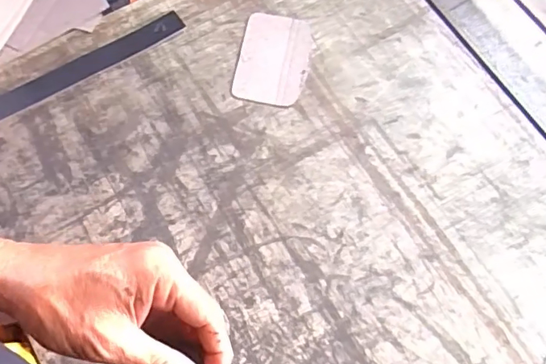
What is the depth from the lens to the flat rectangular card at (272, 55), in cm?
62.2
